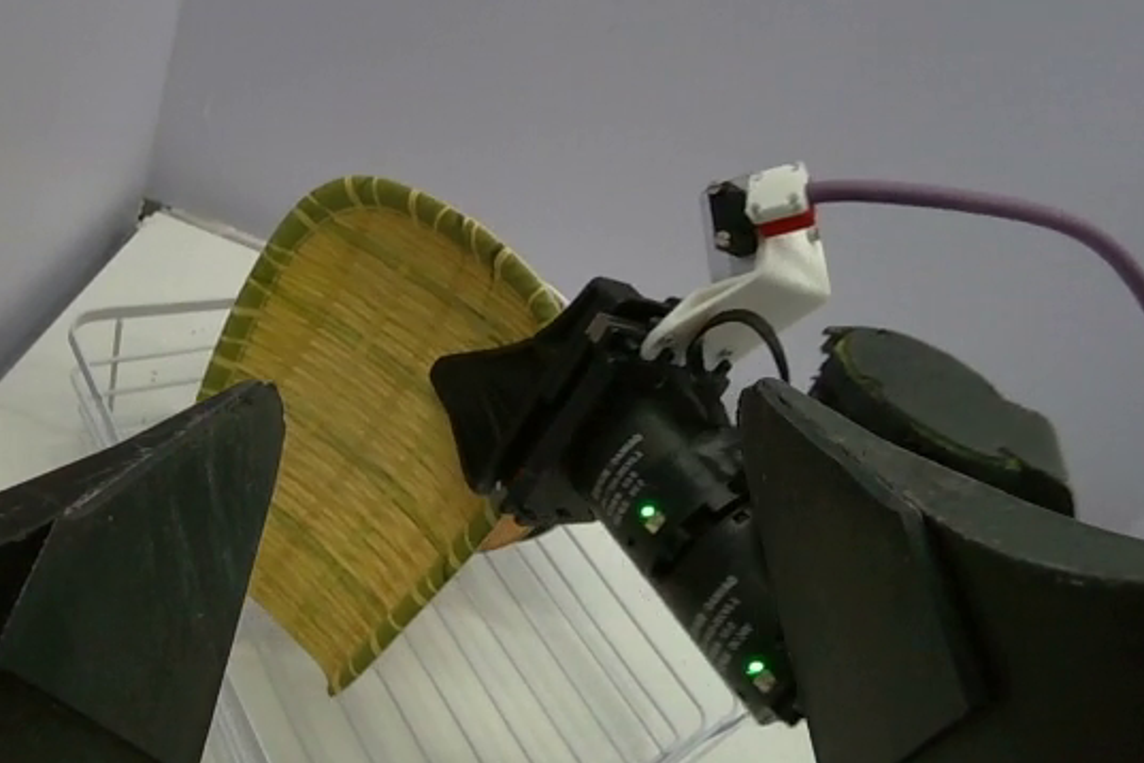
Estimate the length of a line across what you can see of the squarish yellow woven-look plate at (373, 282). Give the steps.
True span ≈ 17.0 cm
Edges: (252, 271), (491, 546)
Span in pixels = √((491 − 252)² + (546 − 271)²) = 364 px
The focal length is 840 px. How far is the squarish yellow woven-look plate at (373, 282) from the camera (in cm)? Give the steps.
Distance = focal length × true span ÷ span in pixels = 840 × 17.0 ÷ 364 = 39.2 cm
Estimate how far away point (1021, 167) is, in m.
0.75
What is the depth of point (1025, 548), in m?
0.07
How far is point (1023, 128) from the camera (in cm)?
72.8
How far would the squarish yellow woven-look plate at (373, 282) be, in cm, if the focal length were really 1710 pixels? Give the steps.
Distance = focal length × true span ÷ span in pixels = 1710 × 17.0 ÷ 364 = 79.9 cm
